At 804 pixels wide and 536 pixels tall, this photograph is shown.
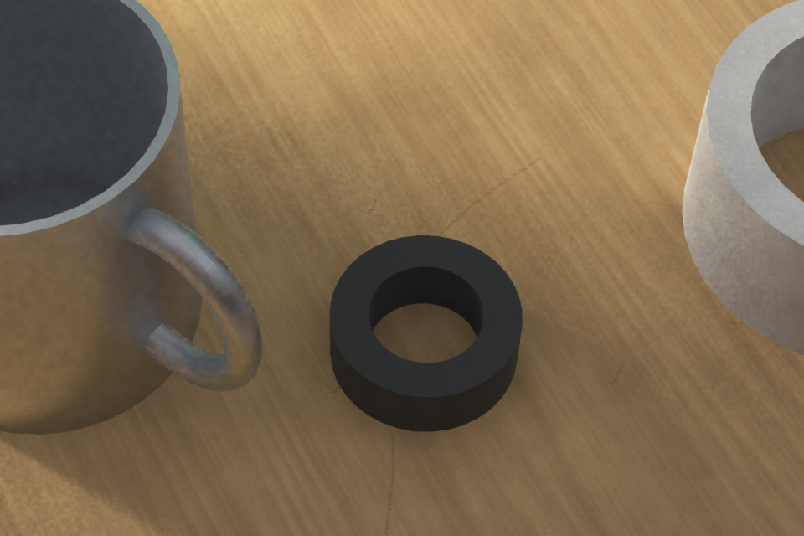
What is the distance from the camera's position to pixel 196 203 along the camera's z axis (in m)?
0.593

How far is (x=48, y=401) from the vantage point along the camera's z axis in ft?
1.749

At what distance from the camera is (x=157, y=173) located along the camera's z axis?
489 mm

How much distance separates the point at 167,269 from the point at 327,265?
2.82 inches

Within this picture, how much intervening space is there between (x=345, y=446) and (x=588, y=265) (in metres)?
0.094

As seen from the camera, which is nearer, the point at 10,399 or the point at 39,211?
the point at 10,399

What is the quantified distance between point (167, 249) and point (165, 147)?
2.5cm

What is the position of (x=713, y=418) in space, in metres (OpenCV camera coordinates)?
(0.088, 0.042, 0.556)

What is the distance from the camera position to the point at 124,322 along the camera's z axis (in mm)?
519

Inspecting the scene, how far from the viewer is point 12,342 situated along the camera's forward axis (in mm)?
507

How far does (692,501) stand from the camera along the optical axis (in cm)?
54.1

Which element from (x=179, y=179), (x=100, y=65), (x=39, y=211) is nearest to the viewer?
(x=179, y=179)

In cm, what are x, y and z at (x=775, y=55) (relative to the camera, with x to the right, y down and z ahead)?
(10.8, -6.1, 56.9)

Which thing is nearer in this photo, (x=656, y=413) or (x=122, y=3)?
(x=122, y=3)

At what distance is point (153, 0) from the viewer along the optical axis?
63.8cm

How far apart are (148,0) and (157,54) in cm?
13.4

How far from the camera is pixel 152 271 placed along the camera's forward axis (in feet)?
1.687
